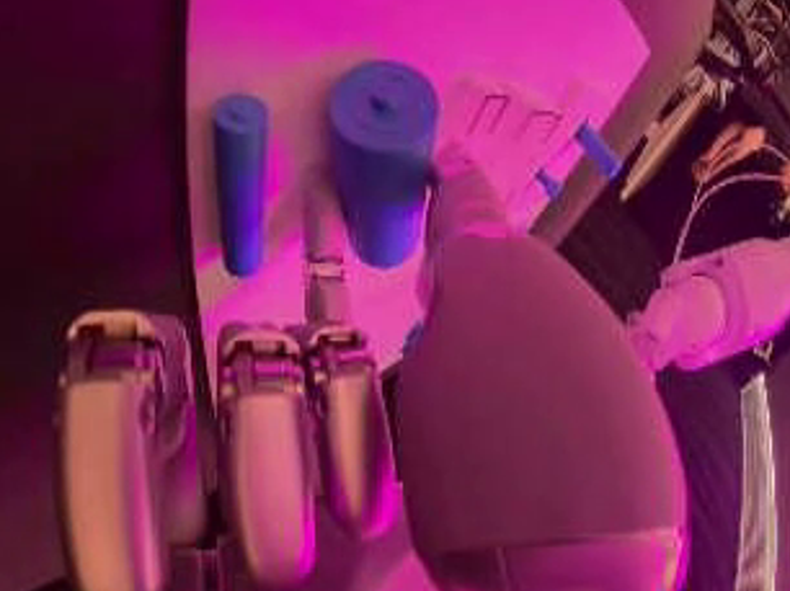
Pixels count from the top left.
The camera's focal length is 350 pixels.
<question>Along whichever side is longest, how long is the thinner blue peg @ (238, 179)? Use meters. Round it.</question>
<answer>Best guess, 0.05 meters.</answer>
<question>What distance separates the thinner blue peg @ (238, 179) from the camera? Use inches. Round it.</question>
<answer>I'd estimate 3 inches.</answer>
